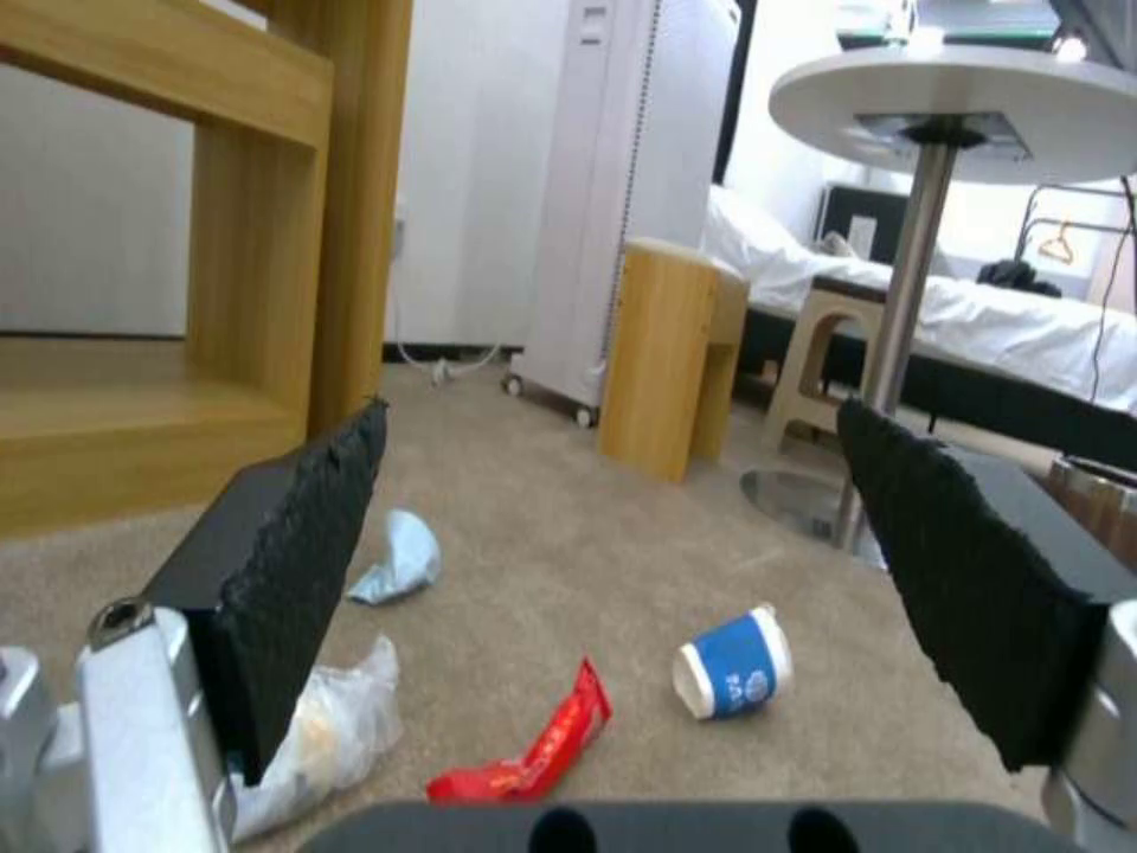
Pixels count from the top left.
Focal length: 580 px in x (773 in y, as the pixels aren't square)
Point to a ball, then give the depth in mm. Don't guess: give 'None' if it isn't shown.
None
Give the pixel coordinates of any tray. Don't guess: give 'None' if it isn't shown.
None
Estimate the physical length of the cup near (733,665) from the picture. Don't guess: give 'None' if it isn't shown.
Roughly 135 mm.
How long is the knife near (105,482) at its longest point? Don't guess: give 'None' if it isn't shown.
None
